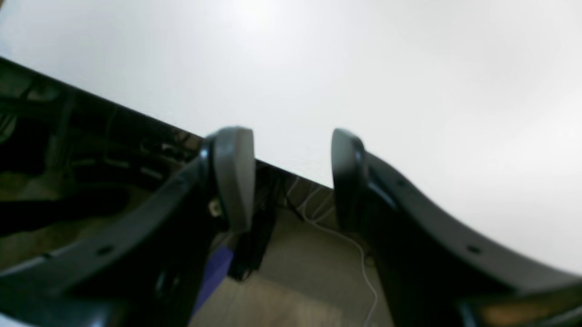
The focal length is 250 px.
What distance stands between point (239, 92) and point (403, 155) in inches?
5.31

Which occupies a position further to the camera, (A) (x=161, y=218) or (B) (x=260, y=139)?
(B) (x=260, y=139)

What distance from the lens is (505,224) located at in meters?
0.188

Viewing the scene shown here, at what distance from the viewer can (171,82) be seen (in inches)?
7.84

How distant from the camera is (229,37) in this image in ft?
0.637

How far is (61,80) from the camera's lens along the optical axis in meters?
0.205

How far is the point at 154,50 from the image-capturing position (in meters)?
0.199

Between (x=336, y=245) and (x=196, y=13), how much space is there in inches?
35.37

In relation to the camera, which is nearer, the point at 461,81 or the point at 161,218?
the point at 161,218

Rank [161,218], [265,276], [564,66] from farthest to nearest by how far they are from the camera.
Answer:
1. [265,276]
2. [564,66]
3. [161,218]

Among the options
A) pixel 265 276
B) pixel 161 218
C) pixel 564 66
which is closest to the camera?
pixel 161 218

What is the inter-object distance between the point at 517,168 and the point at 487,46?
0.307 feet

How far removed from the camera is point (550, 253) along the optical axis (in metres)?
0.187

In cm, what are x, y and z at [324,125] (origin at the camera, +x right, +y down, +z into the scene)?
(2.5, -3.0, 19.2)

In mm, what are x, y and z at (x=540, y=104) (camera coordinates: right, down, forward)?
(182, -43, 180)

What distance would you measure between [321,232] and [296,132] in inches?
31.81

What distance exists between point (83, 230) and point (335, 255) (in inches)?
38.35

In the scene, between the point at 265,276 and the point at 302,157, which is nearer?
the point at 302,157

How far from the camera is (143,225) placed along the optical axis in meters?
0.061

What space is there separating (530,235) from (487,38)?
15.2 centimetres

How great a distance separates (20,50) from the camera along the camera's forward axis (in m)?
0.205

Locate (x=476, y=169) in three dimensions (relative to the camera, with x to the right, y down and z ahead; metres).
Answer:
(0.139, 0.004, 0.187)

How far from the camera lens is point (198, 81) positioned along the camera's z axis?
0.649ft
